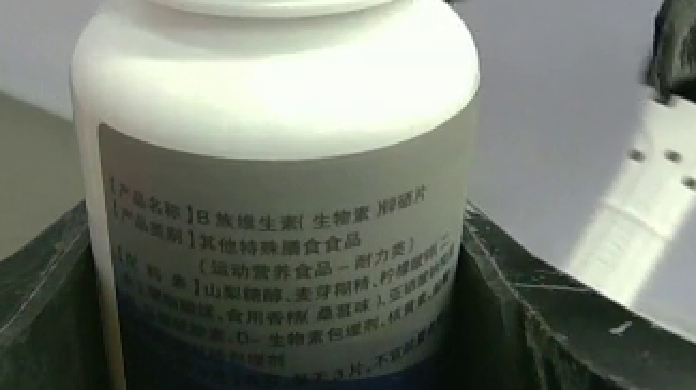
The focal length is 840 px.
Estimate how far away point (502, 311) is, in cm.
9.6
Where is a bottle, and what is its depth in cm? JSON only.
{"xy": [275, 153], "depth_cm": 8.6}
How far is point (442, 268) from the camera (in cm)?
10.5
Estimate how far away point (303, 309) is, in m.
0.095
